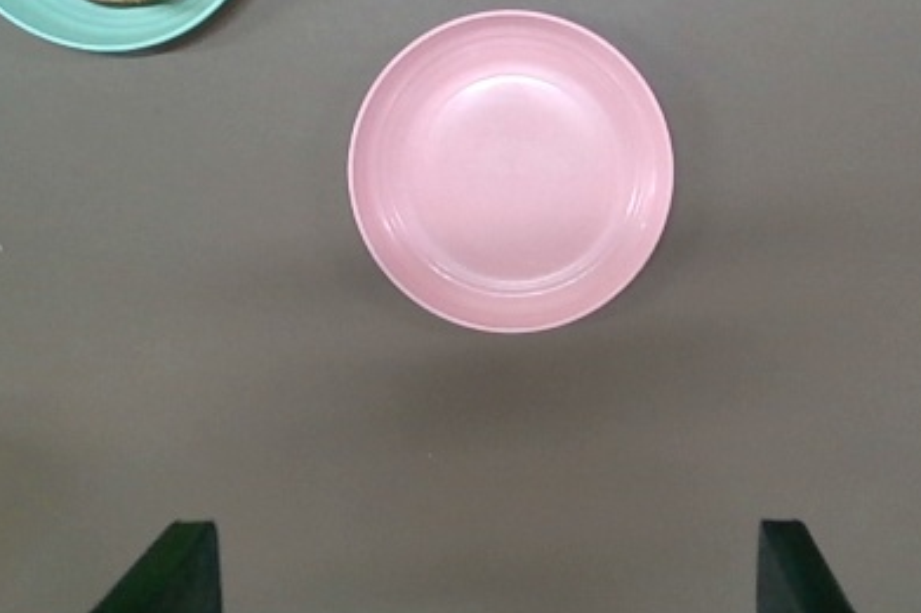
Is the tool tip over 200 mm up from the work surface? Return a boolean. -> true
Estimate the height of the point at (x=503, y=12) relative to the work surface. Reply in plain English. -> The point at (x=503, y=12) is 22 mm above the work surface.
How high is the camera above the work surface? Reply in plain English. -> The camera is 577 mm above the work surface.
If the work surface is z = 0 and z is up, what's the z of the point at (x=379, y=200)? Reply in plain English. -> Relative to the work surface, the height of the point at (x=379, y=200) is 16 mm.
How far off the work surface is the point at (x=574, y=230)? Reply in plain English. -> The point at (x=574, y=230) is 0 mm above the work surface.
